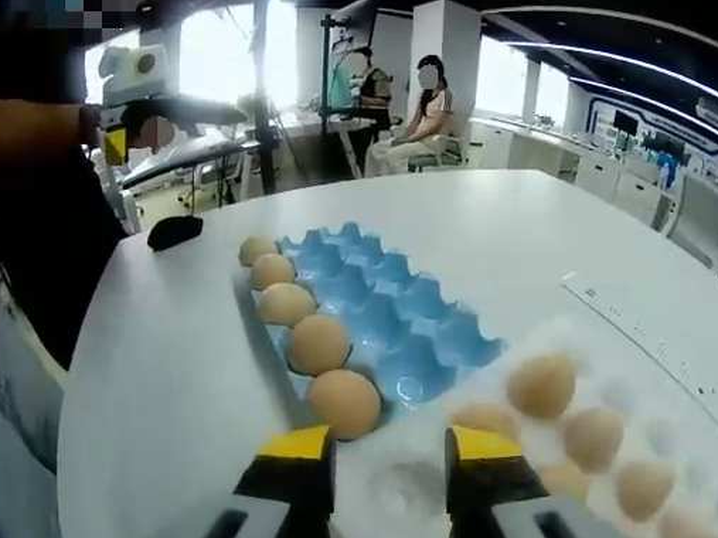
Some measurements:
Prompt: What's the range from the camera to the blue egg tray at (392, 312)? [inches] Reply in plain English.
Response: From the viewpoint of this photo, the blue egg tray at (392, 312) is 8.6 in away.

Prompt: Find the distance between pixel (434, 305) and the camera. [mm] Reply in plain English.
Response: From the viewpoint of this photo, pixel (434, 305) is 235 mm away.

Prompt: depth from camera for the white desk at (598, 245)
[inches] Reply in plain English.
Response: The range from the camera to the white desk at (598, 245) is 15.3 in.

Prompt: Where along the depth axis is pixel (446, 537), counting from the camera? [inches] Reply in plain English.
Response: Pixel (446, 537) lies at roughly 3.5 in from the camera.

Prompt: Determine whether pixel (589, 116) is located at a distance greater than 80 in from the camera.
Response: yep

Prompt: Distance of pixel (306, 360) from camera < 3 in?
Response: nope

